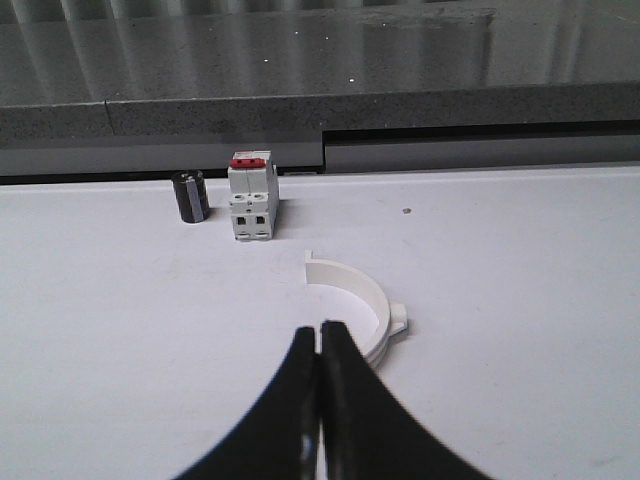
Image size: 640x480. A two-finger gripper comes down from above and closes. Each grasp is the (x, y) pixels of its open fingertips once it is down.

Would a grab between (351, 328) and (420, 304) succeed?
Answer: Yes

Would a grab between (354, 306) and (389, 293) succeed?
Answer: Yes

